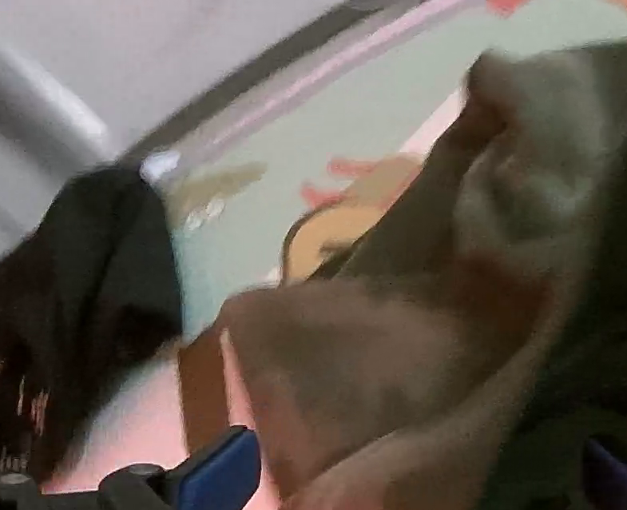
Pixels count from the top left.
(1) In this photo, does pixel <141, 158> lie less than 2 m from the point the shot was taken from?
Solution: Yes
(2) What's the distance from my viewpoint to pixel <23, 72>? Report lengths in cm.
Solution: Approx. 104.6 cm
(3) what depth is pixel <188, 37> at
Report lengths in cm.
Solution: Approx. 124.5 cm
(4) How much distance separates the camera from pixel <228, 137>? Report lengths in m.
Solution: Approx. 0.477 m
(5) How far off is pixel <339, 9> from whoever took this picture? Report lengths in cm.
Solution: Approx. 127.1 cm
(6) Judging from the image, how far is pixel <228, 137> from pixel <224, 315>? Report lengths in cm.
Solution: Approx. 23.2 cm
